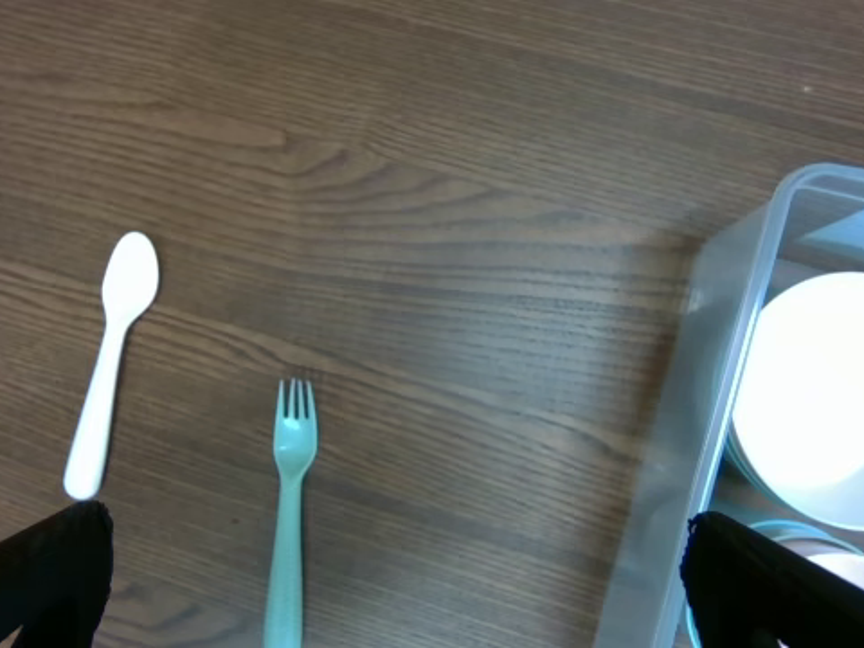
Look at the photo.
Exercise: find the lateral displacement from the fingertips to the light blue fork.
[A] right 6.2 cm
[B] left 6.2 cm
[B]

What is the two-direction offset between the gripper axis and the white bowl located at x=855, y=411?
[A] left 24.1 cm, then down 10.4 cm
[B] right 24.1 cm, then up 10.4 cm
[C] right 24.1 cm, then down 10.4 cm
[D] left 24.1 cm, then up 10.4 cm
[C]

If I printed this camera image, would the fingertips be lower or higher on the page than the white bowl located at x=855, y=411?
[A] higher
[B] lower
[B]

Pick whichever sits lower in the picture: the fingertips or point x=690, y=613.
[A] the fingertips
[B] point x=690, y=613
[B]

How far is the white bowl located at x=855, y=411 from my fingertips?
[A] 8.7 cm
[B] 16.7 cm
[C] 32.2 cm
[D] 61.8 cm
[C]

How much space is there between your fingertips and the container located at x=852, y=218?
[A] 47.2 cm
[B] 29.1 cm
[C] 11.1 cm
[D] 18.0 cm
[B]

